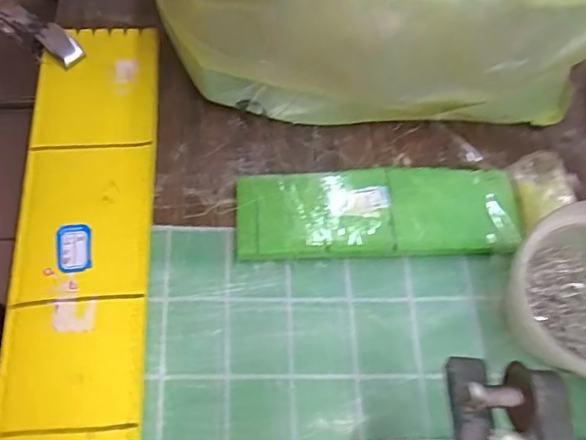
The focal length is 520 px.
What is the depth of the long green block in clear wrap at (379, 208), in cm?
33.5
